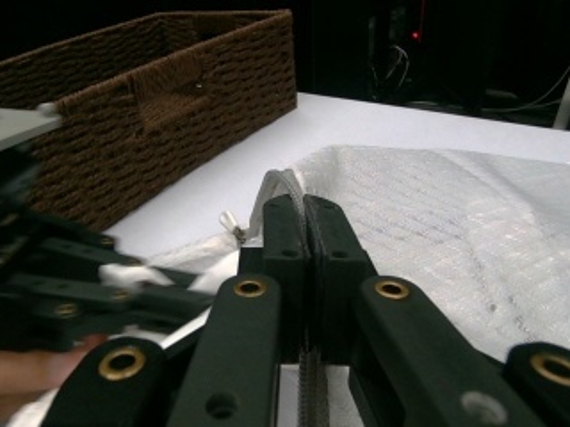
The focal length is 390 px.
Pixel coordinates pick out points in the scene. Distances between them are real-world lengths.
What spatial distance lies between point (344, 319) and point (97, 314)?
0.393ft

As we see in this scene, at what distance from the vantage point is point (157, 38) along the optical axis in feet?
1.954

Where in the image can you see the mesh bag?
(492,221)

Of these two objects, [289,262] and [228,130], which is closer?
[289,262]

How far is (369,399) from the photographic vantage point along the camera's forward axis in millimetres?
70

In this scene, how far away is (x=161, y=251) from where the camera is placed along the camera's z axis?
32.2 cm

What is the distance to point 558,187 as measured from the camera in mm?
293

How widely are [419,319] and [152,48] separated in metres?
0.641

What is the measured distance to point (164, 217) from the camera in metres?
0.359

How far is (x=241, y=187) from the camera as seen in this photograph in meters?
0.382

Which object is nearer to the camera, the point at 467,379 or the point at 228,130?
the point at 467,379

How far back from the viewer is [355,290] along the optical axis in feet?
0.254

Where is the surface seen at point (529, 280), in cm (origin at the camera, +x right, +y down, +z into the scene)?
(14.7, 4.0, 24.0)

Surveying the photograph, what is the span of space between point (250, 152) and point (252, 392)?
399 mm

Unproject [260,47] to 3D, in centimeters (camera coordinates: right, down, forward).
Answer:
(-2.7, -18.7, 43.2)

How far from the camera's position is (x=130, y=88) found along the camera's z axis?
13.11 inches

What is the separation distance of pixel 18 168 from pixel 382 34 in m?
1.743

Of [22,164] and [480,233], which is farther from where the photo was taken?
[480,233]
